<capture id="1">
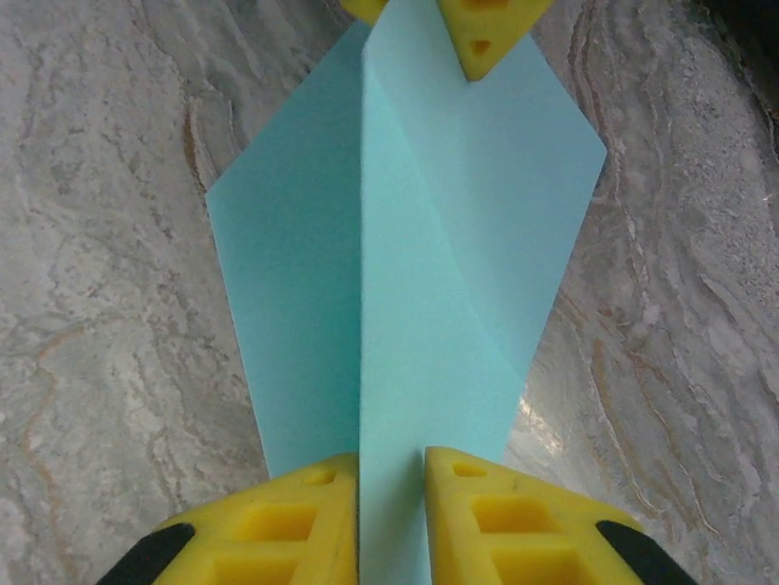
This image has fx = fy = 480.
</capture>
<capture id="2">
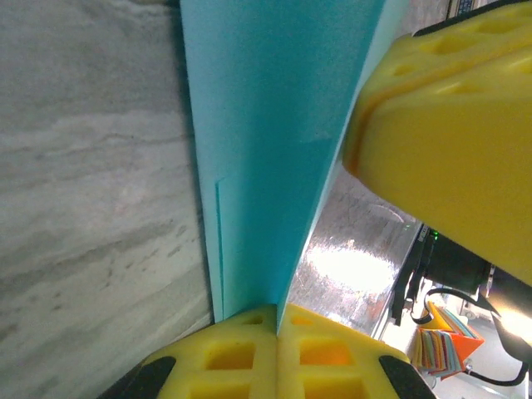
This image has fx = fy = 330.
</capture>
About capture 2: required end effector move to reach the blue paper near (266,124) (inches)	left: 0, up: 2, back: 0
